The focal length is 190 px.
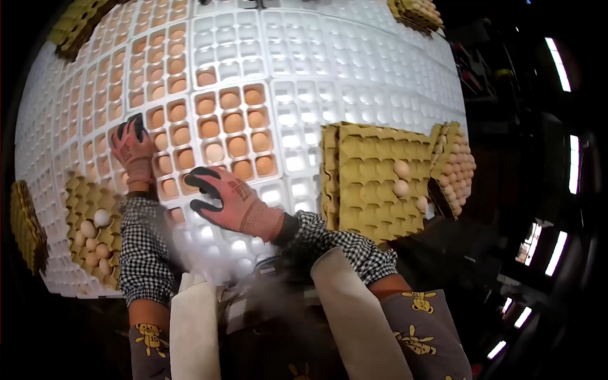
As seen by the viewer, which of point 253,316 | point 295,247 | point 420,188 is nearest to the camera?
point 253,316

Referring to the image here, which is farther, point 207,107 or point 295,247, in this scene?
point 207,107

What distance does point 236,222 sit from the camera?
10.75 inches

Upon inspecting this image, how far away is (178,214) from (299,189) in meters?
0.32

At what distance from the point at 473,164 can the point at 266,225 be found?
2.770ft

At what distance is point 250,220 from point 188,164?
234 millimetres

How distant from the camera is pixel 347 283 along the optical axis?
0.18m

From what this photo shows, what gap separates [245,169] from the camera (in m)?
0.45

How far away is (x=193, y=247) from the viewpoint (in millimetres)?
412

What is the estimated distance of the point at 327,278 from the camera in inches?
7.65

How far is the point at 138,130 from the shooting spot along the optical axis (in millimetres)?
293

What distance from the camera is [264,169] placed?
0.47 meters

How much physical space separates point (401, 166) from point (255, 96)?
0.39 meters

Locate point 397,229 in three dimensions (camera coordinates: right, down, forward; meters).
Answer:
(0.258, 0.105, 0.460)

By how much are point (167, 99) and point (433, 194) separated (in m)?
0.87

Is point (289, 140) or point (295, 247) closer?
point (295, 247)

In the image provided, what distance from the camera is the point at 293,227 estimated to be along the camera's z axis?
310 mm

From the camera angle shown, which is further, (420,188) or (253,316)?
(420,188)

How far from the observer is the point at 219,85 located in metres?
0.37

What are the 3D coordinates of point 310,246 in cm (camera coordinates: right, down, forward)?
(1.7, 8.8, 29.4)

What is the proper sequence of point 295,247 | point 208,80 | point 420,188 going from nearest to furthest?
point 295,247 < point 208,80 < point 420,188

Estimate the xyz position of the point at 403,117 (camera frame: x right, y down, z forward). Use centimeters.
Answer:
(35.7, -24.9, 56.5)

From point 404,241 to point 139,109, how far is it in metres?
2.24
